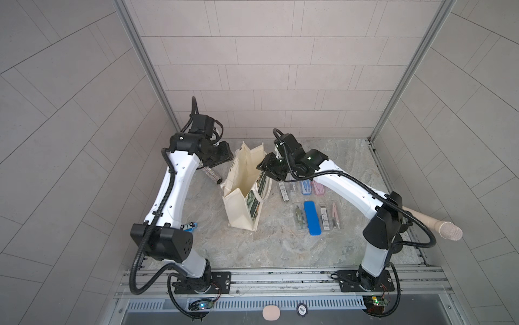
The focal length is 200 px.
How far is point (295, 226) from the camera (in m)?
0.874
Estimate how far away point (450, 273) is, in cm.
72.8
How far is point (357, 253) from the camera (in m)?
0.806
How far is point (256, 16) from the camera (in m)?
0.766
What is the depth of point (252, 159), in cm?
87.9
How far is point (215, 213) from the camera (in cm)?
90.6
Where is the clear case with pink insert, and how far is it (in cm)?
(336, 220), 88.1 cm
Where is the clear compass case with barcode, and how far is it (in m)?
(325, 211), 0.903 m
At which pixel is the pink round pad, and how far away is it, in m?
(271, 313), 0.661 m
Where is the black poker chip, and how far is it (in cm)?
(302, 309), 68.3 cm
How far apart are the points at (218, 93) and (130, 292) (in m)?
0.859
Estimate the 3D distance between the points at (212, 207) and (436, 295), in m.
0.927
